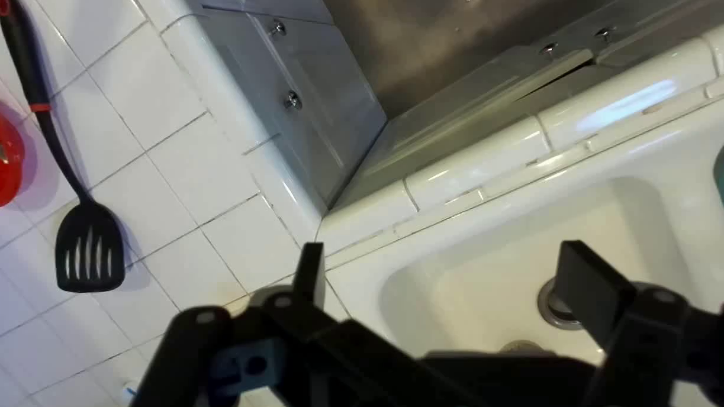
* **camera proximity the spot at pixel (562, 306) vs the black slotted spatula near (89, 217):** the black slotted spatula near (89, 217)
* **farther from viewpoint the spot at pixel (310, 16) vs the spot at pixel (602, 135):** the spot at pixel (310, 16)
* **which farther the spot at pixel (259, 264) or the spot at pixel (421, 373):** the spot at pixel (259, 264)
